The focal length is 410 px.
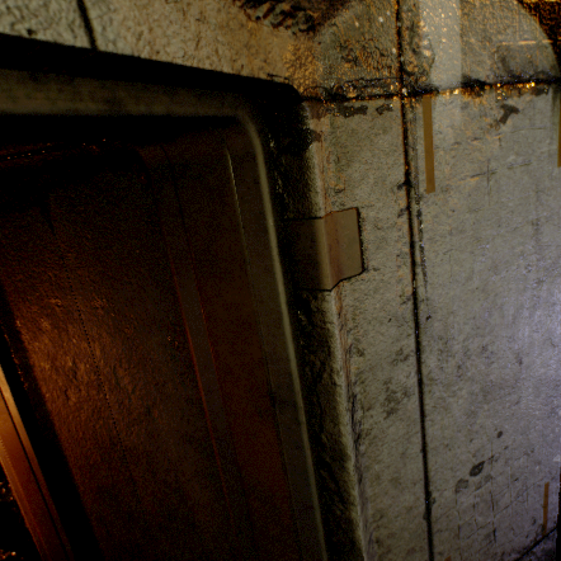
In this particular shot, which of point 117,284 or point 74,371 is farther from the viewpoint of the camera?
point 74,371

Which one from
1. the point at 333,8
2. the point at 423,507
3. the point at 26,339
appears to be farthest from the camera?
the point at 26,339

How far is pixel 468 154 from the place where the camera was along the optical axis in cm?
122

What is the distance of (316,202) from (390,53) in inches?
17.7

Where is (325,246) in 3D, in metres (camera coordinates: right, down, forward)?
(0.12, -0.09, 1.02)

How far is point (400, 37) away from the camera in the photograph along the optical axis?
103 cm

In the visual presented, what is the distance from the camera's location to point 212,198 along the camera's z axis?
1056 mm

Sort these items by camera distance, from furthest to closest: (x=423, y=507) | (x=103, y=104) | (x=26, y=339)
(x=26, y=339) > (x=423, y=507) > (x=103, y=104)

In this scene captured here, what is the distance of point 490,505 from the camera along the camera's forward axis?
5.55 ft

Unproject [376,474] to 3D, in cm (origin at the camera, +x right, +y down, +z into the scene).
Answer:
(32, 64, 134)

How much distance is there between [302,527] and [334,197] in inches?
41.5

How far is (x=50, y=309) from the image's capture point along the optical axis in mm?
1648

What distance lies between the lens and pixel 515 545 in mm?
1861

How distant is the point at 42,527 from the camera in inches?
89.3

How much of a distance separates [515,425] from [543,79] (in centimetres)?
134

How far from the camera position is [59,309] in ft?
5.32

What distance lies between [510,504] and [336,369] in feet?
4.30

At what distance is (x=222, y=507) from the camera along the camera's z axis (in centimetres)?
158

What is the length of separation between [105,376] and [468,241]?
1425 mm

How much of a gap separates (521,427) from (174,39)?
1.87 meters

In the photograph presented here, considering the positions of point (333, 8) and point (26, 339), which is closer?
point (333, 8)

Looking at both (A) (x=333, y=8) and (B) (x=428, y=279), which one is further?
(B) (x=428, y=279)

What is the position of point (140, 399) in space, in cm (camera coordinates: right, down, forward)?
(-52, 44, 158)
